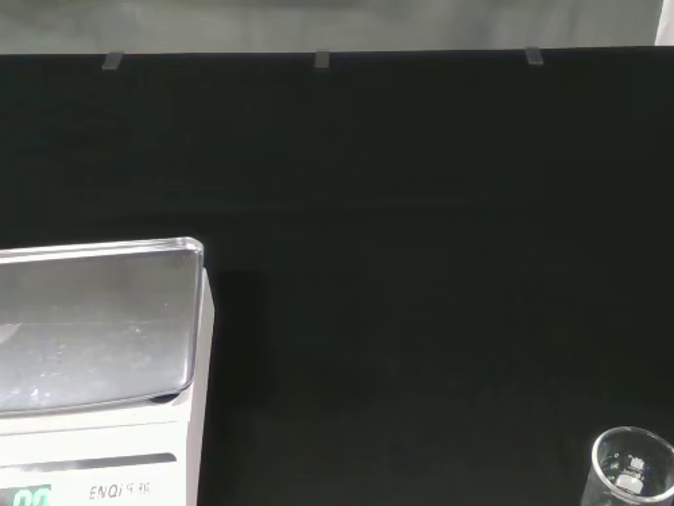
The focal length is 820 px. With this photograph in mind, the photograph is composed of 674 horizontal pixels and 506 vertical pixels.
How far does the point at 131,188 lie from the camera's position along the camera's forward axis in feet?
2.715

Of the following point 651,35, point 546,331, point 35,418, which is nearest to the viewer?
point 35,418

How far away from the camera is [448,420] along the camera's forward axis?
0.605 metres

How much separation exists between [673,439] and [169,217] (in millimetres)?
480

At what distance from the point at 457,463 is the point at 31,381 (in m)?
0.293

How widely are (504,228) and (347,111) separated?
0.257 meters

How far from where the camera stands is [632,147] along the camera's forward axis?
0.866 metres

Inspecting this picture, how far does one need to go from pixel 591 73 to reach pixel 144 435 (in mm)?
705

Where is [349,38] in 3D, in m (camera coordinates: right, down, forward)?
(0.018, -0.307, 1.176)

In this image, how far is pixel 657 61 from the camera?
1.006 metres

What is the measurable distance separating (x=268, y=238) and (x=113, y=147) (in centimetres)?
22.8

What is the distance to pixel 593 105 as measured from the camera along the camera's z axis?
3.058ft

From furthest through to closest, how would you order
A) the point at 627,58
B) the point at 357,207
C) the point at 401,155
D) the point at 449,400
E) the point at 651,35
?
the point at 651,35 > the point at 627,58 > the point at 401,155 > the point at 357,207 > the point at 449,400

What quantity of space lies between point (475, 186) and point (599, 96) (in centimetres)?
24.0

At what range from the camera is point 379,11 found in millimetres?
1159

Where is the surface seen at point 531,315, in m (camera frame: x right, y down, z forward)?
(0.163, 0.052, 0.685)

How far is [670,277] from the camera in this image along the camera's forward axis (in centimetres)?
71.5

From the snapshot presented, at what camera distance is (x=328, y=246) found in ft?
2.477

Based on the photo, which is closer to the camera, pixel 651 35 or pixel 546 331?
pixel 546 331

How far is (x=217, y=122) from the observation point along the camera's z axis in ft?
3.007

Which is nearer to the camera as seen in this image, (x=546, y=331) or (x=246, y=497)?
(x=246, y=497)

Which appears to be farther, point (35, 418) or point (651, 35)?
point (651, 35)

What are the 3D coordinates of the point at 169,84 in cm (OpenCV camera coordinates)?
(-19.7, -19.9, 98.1)
